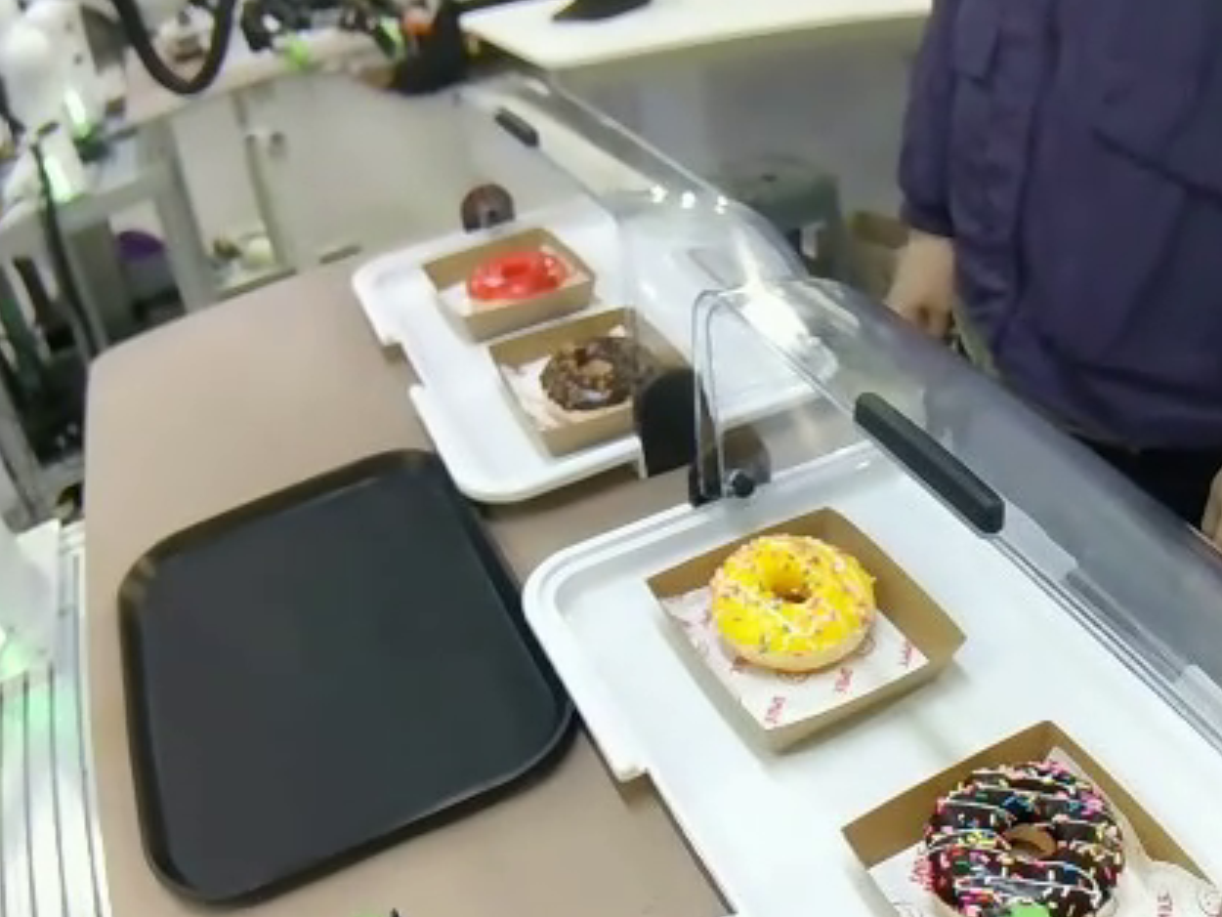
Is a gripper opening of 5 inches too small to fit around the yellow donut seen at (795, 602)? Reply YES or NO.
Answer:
NO
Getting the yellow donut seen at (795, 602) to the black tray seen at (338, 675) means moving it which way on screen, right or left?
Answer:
left
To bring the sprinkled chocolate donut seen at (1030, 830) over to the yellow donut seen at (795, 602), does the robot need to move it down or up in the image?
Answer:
up
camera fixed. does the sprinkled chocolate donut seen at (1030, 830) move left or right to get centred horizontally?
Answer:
left
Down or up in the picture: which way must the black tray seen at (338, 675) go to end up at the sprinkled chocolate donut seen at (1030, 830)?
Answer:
down
